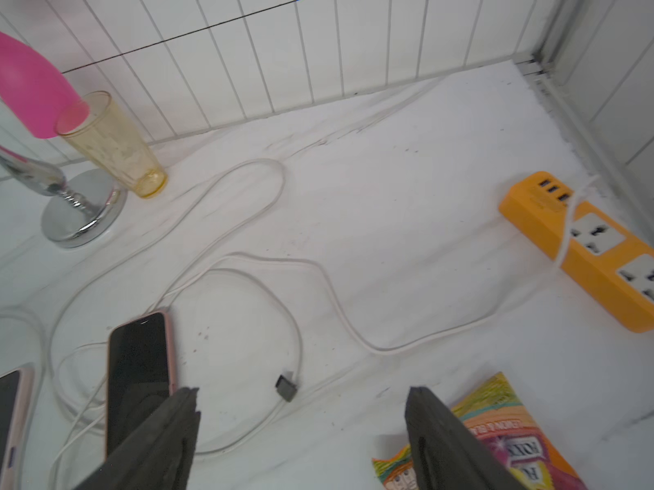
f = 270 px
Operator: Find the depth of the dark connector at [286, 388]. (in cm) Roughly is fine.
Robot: 27 centimetres
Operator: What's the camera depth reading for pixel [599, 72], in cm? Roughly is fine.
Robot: 41 centimetres
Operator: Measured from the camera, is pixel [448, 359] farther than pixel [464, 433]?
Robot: Yep
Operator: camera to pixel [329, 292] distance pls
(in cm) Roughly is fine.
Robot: 32 centimetres
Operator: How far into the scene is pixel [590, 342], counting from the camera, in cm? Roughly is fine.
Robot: 27 centimetres
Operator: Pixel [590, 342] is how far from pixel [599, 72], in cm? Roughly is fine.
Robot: 36 centimetres
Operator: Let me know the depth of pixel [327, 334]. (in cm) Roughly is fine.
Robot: 30 centimetres
